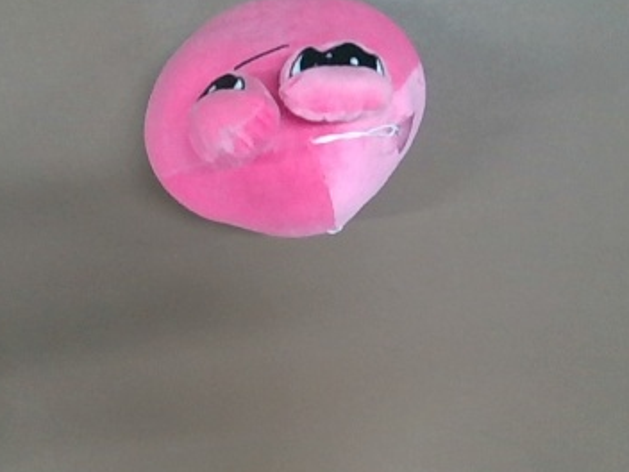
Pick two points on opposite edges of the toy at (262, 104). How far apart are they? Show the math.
Actual size ≈ 16.4 cm
Opposite edges: (158, 77), (412, 144)
Apparent size = sqrt((412 - 158)^2 + (144 - 77)^2) = 263 px
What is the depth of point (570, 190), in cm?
53.2
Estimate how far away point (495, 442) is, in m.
0.597
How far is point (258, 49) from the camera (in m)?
0.397
